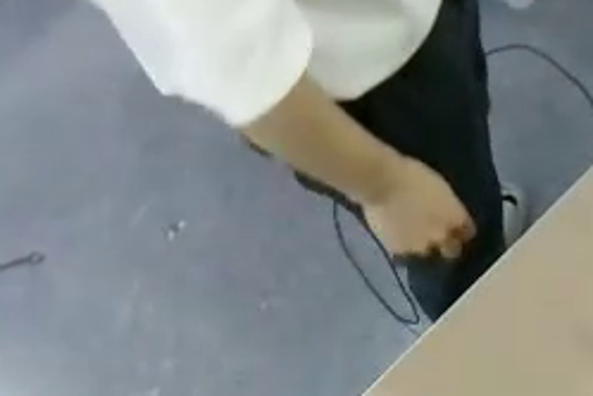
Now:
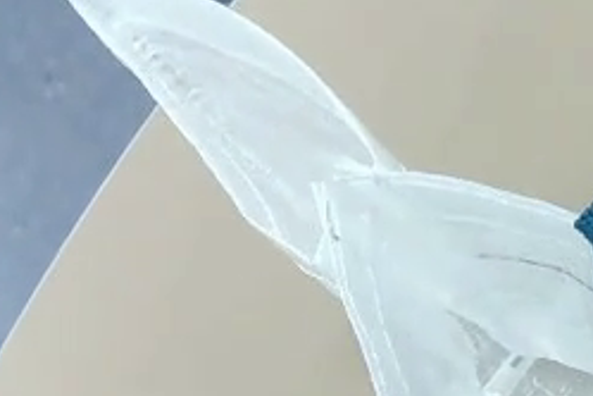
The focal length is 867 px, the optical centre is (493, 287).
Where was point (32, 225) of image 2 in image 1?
out of view
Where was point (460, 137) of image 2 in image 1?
out of view
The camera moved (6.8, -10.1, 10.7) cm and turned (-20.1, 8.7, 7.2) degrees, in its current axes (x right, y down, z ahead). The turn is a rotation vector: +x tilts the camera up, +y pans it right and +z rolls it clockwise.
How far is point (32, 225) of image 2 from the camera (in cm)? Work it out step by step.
Match in image 1: out of view, so can't triangulate
Depth ~ 132.6 cm
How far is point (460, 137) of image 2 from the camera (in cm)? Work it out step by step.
Match in image 1: out of view, so can't triangulate
Depth ~ 36.8 cm
